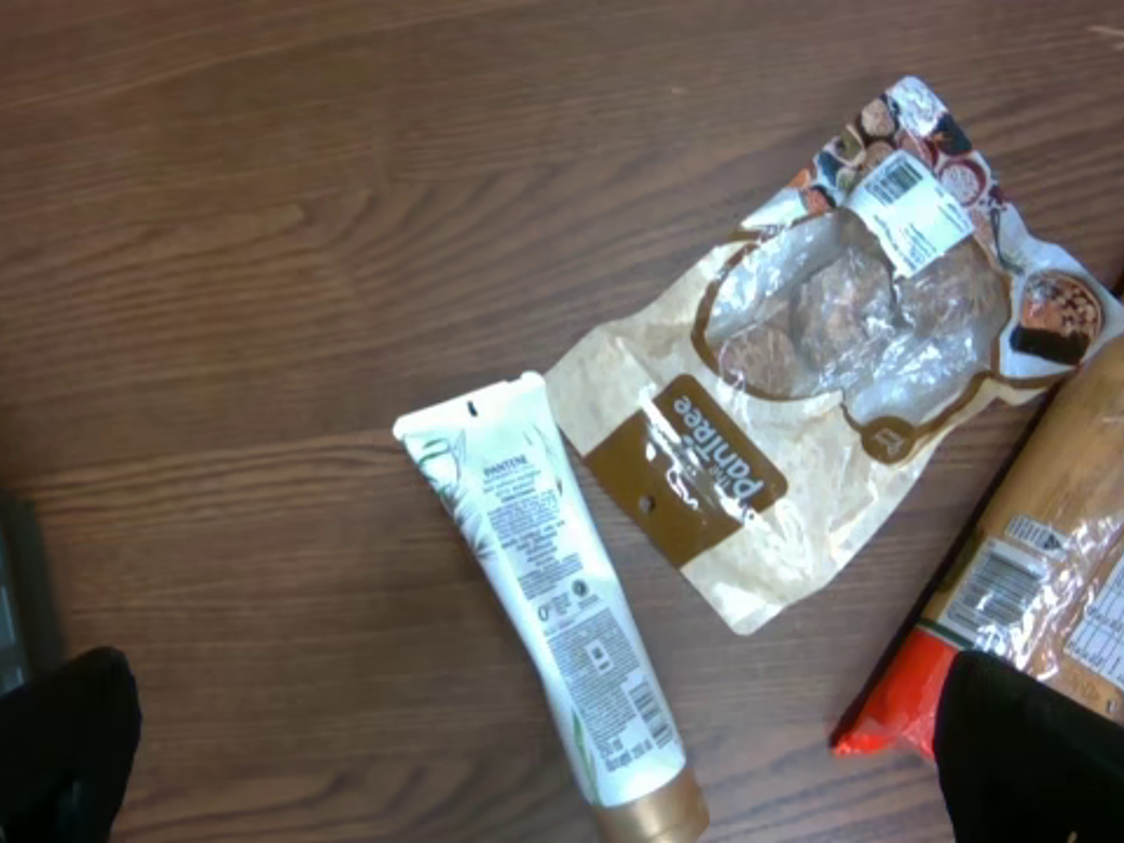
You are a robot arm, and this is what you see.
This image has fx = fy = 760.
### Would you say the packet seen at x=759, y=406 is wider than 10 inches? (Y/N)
N

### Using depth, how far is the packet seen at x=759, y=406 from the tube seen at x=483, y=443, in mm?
~124 millimetres

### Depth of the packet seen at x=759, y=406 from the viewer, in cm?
~33.5 centimetres

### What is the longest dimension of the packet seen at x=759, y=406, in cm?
~21.7 centimetres

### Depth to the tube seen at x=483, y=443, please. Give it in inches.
~13.6 inches

